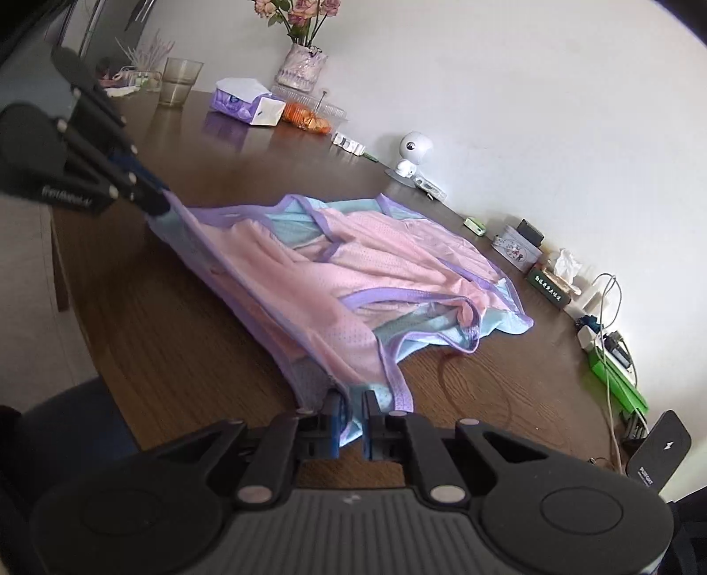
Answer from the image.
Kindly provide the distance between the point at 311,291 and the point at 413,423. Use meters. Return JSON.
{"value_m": 0.133}
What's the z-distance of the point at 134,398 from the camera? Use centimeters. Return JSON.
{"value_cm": 12.3}
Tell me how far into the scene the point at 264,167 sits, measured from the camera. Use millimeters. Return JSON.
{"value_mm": 406}
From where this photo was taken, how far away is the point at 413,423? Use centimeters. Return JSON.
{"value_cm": 8.8}
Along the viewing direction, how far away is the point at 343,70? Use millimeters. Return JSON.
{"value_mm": 810}
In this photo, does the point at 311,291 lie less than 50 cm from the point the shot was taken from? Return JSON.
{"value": true}
